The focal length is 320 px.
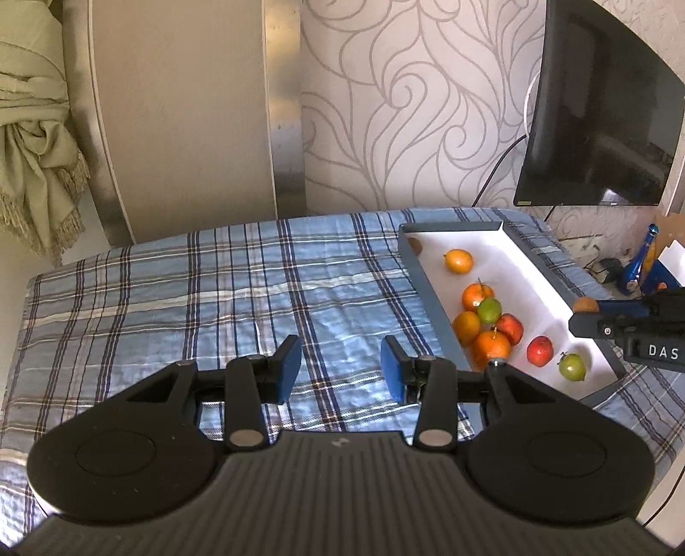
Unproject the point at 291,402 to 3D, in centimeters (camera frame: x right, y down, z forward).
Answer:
(-4.4, 11.6, 25.9)

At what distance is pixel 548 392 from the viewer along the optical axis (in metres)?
0.072

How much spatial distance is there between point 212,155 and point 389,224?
0.302 meters

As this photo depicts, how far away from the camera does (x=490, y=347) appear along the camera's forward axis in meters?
0.269

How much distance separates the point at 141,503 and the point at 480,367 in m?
0.294

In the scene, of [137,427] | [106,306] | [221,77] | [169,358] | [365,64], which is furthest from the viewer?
[365,64]

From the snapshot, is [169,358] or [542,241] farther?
[542,241]

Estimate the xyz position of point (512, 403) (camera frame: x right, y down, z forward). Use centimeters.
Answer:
(4.4, 3.4, 6.9)

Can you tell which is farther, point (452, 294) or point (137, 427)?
point (452, 294)

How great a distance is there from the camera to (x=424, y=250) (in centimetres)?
42.4

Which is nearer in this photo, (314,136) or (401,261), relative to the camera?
(401,261)

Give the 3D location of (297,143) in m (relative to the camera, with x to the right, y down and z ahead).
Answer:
(-0.070, -0.198, 0.474)

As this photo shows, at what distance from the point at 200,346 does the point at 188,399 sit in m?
0.254

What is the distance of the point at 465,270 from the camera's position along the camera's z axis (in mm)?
387

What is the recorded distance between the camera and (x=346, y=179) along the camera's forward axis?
0.599 meters

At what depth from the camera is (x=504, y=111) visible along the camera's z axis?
0.565 metres

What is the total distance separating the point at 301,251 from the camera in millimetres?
421

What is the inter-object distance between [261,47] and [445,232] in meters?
0.387

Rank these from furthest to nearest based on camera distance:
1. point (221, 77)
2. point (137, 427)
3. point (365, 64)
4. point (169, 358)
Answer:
1. point (365, 64)
2. point (221, 77)
3. point (169, 358)
4. point (137, 427)

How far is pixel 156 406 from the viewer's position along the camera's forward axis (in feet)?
0.216

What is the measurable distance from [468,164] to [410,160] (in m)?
0.142

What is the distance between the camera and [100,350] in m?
0.283

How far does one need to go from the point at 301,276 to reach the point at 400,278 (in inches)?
4.85
